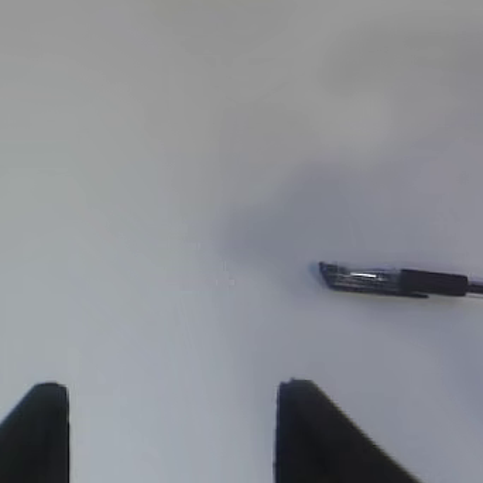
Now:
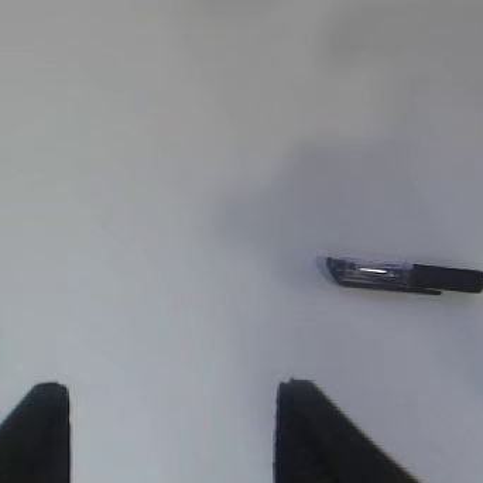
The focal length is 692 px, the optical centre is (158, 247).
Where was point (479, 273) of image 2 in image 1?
[464, 277]
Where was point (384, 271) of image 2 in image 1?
[374, 276]
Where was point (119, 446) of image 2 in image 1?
[121, 445]
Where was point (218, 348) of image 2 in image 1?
[216, 350]
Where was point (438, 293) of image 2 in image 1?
[425, 296]
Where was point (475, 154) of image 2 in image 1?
[461, 165]
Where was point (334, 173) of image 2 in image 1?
[326, 183]
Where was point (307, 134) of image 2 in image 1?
[300, 147]
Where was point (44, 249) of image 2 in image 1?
[49, 256]
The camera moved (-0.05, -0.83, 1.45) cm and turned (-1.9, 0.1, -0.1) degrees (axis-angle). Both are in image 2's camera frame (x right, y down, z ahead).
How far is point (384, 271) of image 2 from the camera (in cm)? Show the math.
In image 1: (374, 276)
Lens distortion: small
Corrected for the turn = (374, 276) rotated by (1.9, -0.1, 0.1) degrees = (372, 253)
Disparity in y = 253 − 271 = -18 px
Pixels from centre = 253 − 247 = 6 px
Depth = (focal length × move down − pixels from centre × move ahead) / disparity = (692 × (-0.83) − 6 × 1.45) / (-18) = (-574.36 − 8.7) / (-18) = -583.06 / (-18) = 32.4 cm
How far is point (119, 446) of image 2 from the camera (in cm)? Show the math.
In image 1: (121, 445)
Lens distortion: small
Corrected for the turn = (121, 445) rotated by (1.9, -0.1, 0.1) degrees = (120, 420)
Disparity in y = 420 − 446 = -26 px
Pixels from centre = 420 − 247 = 173 px
Depth = (focal length × move down − pixels from centre × move ahead) / disparity = (692 × (-0.83) − 173 × 1.45) / (-26) = (-574.36 − 250.85) / (-26) = -825.21 / (-26) = 31.7 cm
